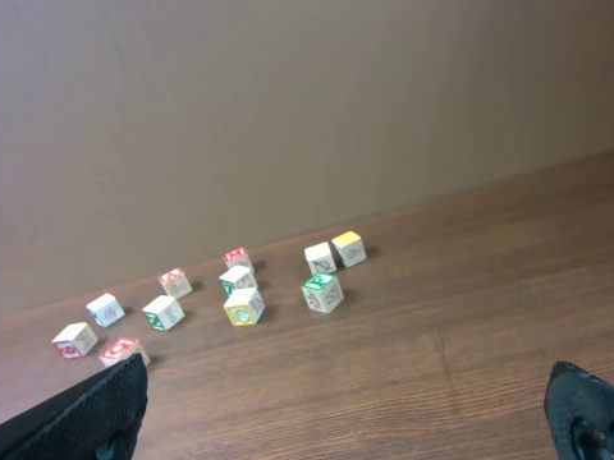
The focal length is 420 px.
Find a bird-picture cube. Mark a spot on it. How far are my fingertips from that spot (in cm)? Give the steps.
Where the fingertips would meet: at (345, 381), depth ~ 9.5 cm
Bird-picture cube: at (164, 312), depth ~ 49.3 cm
Ahead = object depth - fingertip depth = 49.3 - 9.5 = 39.8 cm
Right of the fingertips ~ -21.7 cm
Down from the fingertips ~ 6.5 cm
Total distance = sqrt(ahead**2 + right**2 + down**2) = sqrt(39.8**2 + (-21.7)**2 + 6.5**2) = 45.8 cm
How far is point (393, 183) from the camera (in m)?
0.618
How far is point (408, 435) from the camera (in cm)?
28.7
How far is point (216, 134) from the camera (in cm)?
57.5
